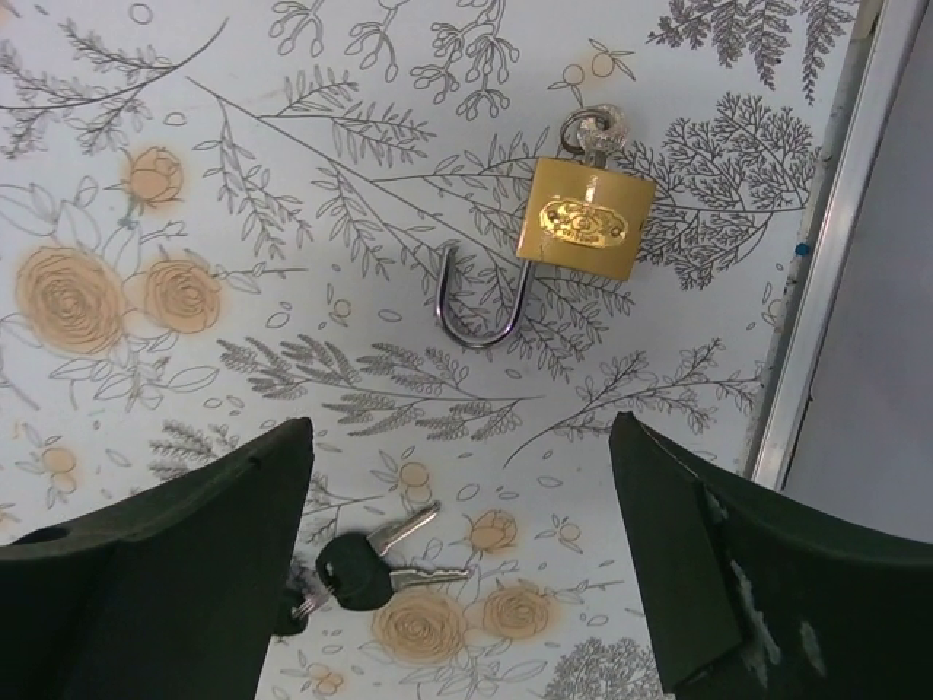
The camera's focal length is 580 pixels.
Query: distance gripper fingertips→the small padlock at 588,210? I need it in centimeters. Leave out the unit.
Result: 7.8
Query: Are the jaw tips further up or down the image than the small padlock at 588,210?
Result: down
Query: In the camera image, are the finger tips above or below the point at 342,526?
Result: above
